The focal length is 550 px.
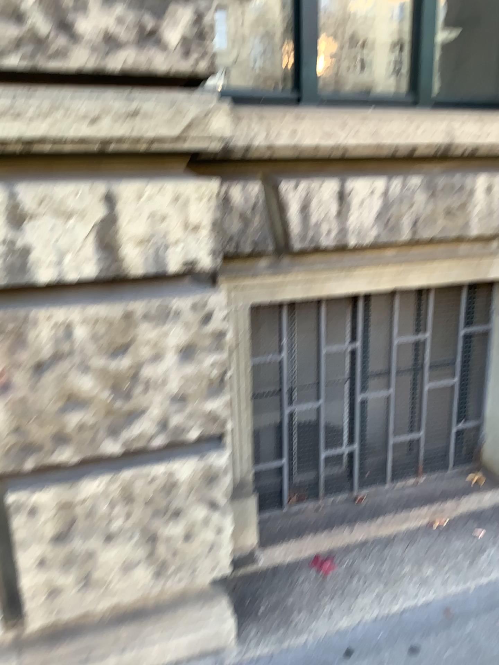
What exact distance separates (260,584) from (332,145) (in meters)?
1.67

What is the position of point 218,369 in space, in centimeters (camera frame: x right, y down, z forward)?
(-9, 13, 166)

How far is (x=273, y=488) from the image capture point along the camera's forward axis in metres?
2.43

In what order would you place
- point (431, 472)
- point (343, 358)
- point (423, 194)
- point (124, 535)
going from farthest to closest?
point (431, 472), point (343, 358), point (423, 194), point (124, 535)

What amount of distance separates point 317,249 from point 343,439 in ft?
3.13

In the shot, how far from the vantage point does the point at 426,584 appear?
2158mm

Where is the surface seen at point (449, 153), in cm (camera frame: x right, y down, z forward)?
(77, -66, 212)

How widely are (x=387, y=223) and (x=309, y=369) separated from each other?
673 mm

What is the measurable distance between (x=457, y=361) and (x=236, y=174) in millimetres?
1455

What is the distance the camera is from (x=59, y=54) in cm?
131

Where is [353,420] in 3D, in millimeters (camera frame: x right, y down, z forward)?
(476, 434, 2502)

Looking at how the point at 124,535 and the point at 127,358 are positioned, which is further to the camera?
the point at 124,535

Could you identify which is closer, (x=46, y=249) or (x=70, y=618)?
(x=46, y=249)

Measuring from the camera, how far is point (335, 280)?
212 centimetres

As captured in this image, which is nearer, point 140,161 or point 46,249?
point 46,249

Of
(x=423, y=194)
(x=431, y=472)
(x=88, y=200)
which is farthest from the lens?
(x=431, y=472)

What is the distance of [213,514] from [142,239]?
90 cm

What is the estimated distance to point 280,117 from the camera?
181cm

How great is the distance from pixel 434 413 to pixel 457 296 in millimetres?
574

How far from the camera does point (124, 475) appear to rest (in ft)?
5.31

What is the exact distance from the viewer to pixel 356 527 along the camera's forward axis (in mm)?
2410

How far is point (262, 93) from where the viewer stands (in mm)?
2035

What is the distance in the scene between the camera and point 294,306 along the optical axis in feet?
7.31
